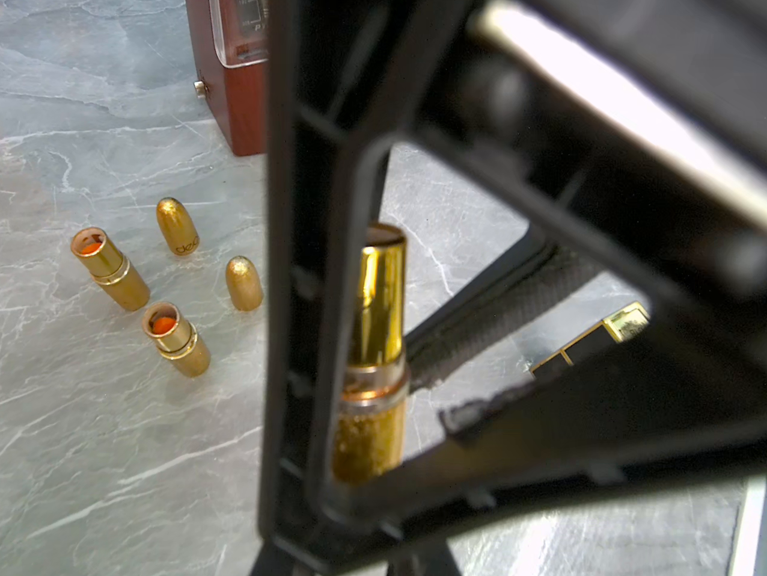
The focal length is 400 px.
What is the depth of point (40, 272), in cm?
25.1
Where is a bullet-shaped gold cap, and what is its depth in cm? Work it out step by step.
Position in the image: (173, 219)
Endpoints: (163, 198), (190, 253)
Span in the image = sqrt((190 - 163)^2 + (253 - 198)^2) = 61 px
True span: about 3.8 cm
Distance = focal length * true span / span in the image = 400 * 3.8 / 61 = 24.9 cm
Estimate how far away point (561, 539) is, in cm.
20.5
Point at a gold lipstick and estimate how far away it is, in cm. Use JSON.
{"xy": [113, 271], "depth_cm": 21.1}
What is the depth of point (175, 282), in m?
0.255
